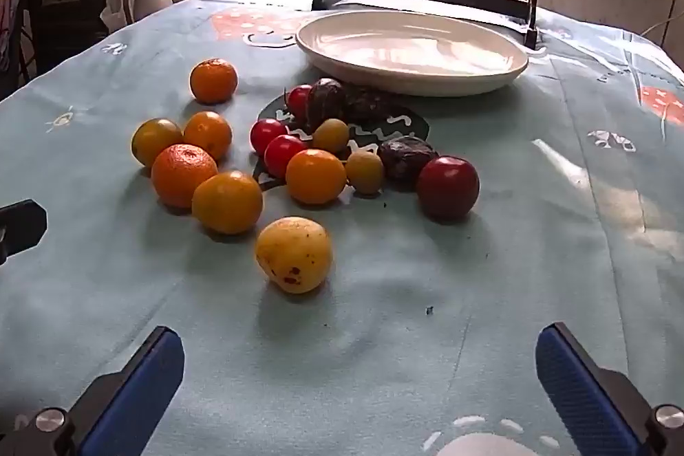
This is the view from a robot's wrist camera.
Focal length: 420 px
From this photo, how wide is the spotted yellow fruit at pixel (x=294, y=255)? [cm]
3.9 cm

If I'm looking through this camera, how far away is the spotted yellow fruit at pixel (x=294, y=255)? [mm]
199 mm

